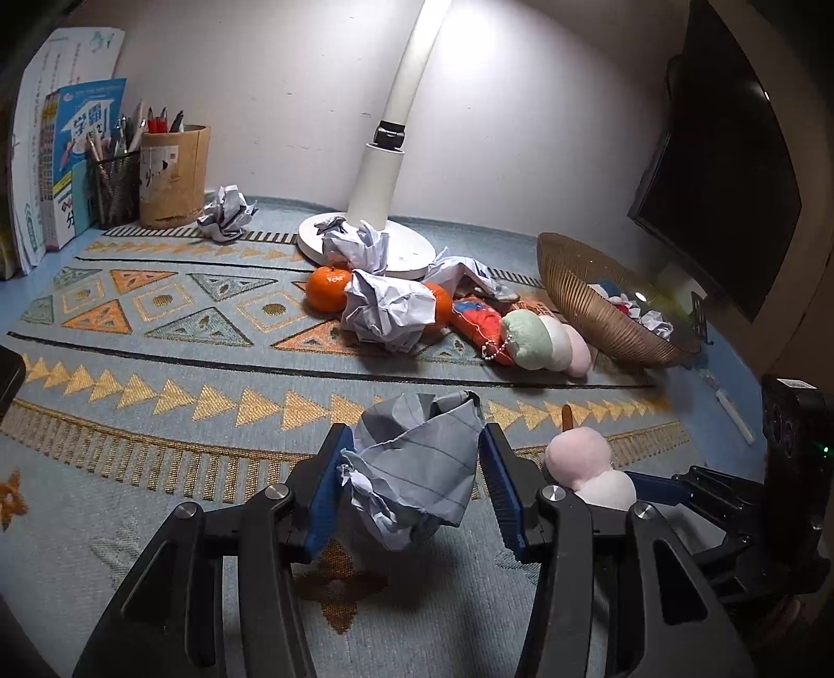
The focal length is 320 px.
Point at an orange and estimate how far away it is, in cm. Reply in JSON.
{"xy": [326, 283], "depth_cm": 23.0}
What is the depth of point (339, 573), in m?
0.111
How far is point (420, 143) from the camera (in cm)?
36.6
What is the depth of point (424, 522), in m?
0.095
